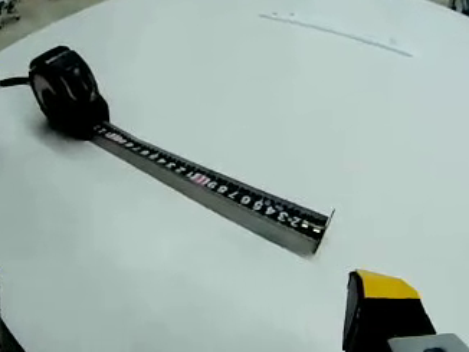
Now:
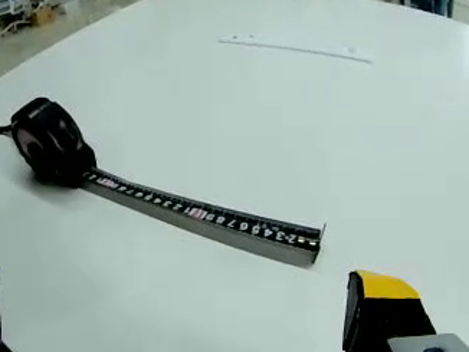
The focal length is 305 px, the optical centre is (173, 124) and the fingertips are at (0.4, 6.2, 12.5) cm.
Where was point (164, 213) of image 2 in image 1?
[167, 175]
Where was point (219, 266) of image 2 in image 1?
[213, 239]
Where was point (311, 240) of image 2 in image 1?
[316, 226]
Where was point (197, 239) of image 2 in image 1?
[197, 207]
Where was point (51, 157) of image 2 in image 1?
[63, 105]
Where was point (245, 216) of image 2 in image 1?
[249, 189]
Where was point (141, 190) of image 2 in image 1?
[148, 148]
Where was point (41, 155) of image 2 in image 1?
[53, 103]
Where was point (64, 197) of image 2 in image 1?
[72, 149]
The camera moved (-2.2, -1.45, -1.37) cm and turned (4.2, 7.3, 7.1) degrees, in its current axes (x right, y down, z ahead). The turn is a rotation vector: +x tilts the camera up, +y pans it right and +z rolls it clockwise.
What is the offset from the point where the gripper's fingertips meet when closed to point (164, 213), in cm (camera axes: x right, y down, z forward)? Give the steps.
Match in image 1: (167, 175)
Lens distortion: small
Without the rotation = (167, 175) rotated by (-4.2, -7.3, -7.1) degrees = (135, 202)
Shift in x = 135 - 164 = -29 px
Pixels from centre = 135 - 173 = -38 px
Depth = (focal length * move right - pixels from centre * move ahead) / shift = (305 * (-2.2) - (-38) * (-1.37)) / (-29) = (-671 - 52.06) / (-29) = -723.06 / (-29) = 24.9 cm
Right of the camera: about -0.7 cm
Down from the camera: about 7.5 cm
Offset = (right, down, depth) - fingertips = (-0.7, 7.5, 24.9) - (0.4, 6.2, 12.5) = (-1.1, 1.3, 12.4) cm
If I closed now, would that point be between the fingertips? no
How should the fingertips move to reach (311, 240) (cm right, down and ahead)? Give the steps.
Match in image 1: (316, 226)
Lens distortion: too large to triangulate
Depth: about 19.6 cm
Right of the camera: about 10.2 cm
Down from the camera: about 8.5 cm
Offset = (right, down, depth) - fingertips = (10.2, 8.5, 19.6) - (0.4, 6.2, 12.5) = (9.8, 2.3, 7.1) cm
If I closed now, would that point be between the fingertips? no
